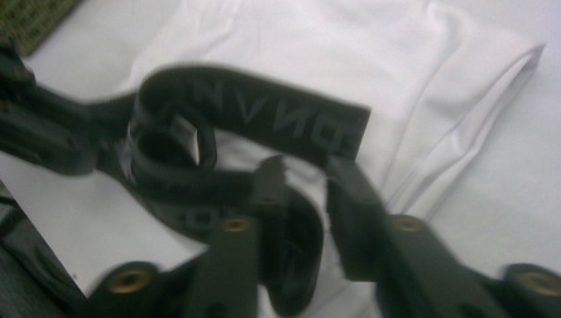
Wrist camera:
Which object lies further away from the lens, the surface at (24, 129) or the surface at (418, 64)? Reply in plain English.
Of the surface at (24, 129) and the surface at (418, 64), the camera is farther from the surface at (418, 64).
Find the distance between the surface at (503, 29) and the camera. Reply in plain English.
The scene depth at the surface at (503, 29) is 6.2in.
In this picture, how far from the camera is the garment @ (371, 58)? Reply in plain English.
The distance between the lens and the garment @ (371, 58) is 6.7in.
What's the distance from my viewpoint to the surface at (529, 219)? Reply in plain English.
The z-distance from the camera to the surface at (529, 219) is 4.8in.
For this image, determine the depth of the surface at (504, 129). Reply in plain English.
The surface at (504, 129) has a depth from the camera of 5.4in.
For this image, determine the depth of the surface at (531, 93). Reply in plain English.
The surface at (531, 93) appears at a camera distance of 5.6in.
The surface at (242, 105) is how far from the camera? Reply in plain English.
The range from the camera to the surface at (242, 105) is 5.8in.
